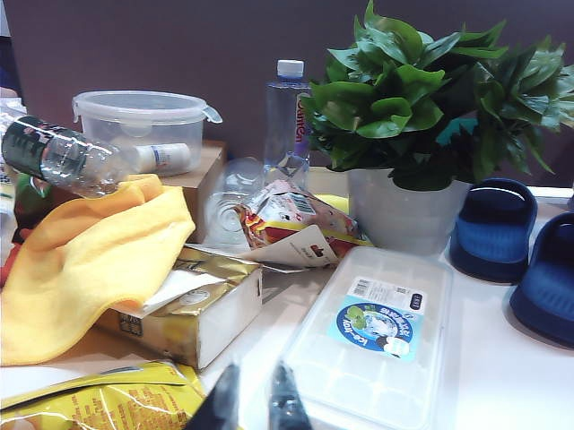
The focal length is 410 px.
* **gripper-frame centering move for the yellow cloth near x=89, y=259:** 18.4 cm left, 15.3 cm down.
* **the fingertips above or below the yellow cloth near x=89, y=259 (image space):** Below.
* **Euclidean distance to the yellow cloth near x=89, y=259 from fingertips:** 33.6 cm.
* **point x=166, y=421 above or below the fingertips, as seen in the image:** Below.
